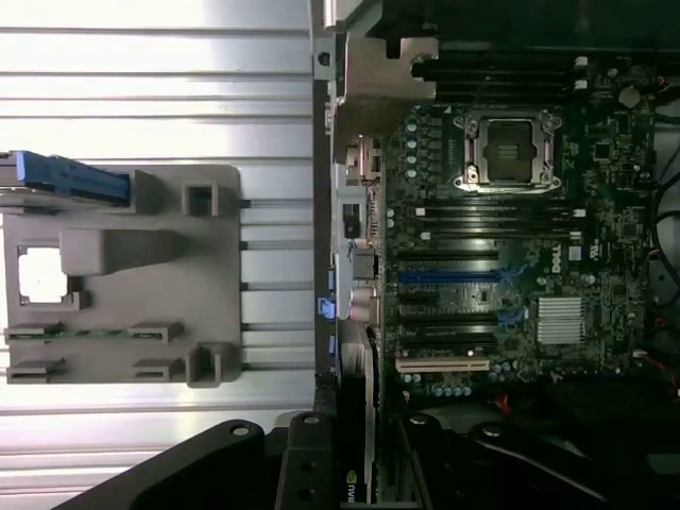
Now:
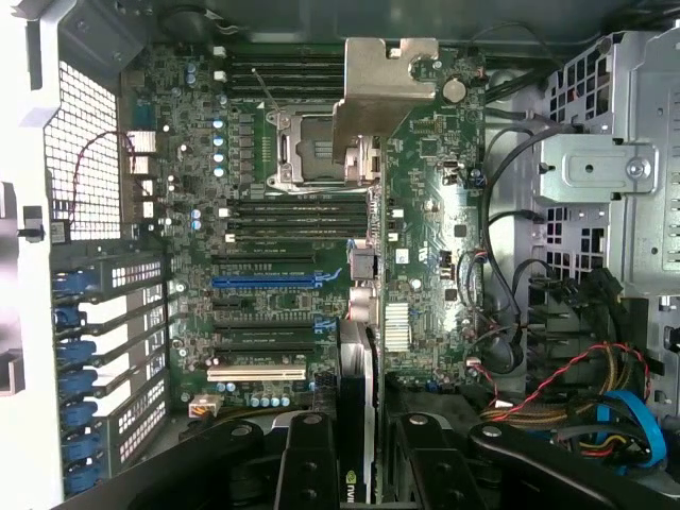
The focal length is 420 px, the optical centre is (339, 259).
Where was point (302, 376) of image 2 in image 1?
[486, 367]
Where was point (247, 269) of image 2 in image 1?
[431, 265]
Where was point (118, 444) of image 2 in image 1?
hidden
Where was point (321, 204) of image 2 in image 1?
[503, 204]
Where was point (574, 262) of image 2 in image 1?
out of view
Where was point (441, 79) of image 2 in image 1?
[615, 85]
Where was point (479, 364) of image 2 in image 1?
[648, 356]
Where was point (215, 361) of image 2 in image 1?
[404, 353]
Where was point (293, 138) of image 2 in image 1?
[480, 141]
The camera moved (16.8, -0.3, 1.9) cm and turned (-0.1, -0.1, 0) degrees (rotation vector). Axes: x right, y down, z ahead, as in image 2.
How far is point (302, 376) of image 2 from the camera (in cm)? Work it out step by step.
Same point in image 1: (486, 367)
Lens distortion: small
Corrected for the turn = (486, 367) rotated by (0.1, 0.1, 0) degrees = (487, 366)
Parallax in x = 487 − 302 = 185 px
Pixels from centre = 487 − 339 = 148 px
Depth = (focal length × move right − pixels from centre × move ahead) ÷ parallax = (420 × 16.8 − 148 × 1.9) ÷ 185 = (7056 − 281.2) ÷ 185 = 6774.8 ÷ 185 = 36.6 cm
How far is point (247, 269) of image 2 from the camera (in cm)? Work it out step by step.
Same point in image 1: (431, 265)
Lens distortion: small
Corrected for the turn = (431, 265) rotated by (0.1, 0.1, 0) degrees = (432, 264)
Parallax in x = 432 − 247 = 185 px
Pixels from centre = 432 − 339 = 93 px
Depth = (focal length × move right − pixels from centre × move ahead) ÷ parallax = (420 × 16.8 − 93 × 1.9) ÷ 185 = (7056 − 176.7) ÷ 185 = 6879.3 ÷ 185 = 37.2 cm
